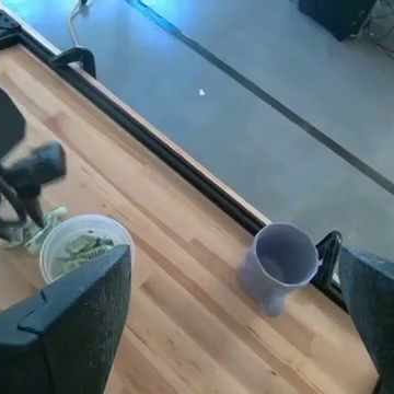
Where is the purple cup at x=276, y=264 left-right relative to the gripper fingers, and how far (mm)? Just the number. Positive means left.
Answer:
-87
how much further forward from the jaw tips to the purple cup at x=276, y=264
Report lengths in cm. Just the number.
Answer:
35.1
